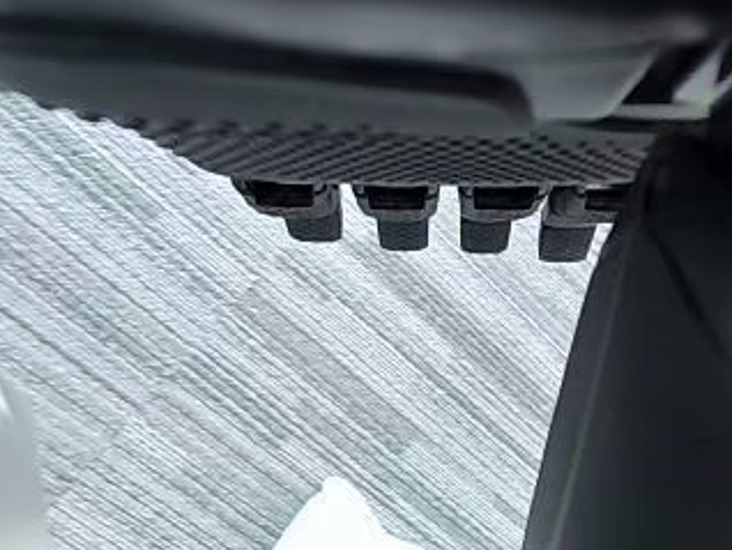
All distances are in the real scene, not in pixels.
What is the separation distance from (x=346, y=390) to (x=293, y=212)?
50.1 cm

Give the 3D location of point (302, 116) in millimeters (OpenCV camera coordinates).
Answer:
(-6, -14, 66)

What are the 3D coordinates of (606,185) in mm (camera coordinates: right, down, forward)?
(29, -11, 81)

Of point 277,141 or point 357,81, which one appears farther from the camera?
point 277,141

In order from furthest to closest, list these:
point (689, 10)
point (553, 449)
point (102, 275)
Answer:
point (102, 275), point (553, 449), point (689, 10)

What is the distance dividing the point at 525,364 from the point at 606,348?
639 mm

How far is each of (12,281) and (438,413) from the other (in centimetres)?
35.9

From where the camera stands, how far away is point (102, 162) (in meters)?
0.574

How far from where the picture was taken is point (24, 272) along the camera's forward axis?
54.7 centimetres

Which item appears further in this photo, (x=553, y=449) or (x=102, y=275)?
(x=102, y=275)

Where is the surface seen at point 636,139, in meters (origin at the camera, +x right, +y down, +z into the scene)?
(0.025, -0.013, 0.062)

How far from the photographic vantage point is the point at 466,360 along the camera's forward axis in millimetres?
657

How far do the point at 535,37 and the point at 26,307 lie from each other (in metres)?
0.558

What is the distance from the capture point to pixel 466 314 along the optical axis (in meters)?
0.663

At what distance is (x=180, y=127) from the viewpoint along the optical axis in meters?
0.076

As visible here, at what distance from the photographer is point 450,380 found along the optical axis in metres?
0.648

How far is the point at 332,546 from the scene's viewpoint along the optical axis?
1.585 ft

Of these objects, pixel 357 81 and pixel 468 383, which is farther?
pixel 468 383

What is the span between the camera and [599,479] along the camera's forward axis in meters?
0.057

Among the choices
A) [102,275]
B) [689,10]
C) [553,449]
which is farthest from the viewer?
[102,275]

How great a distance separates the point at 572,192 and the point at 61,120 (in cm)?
54.9

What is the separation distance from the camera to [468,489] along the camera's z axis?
0.642 metres
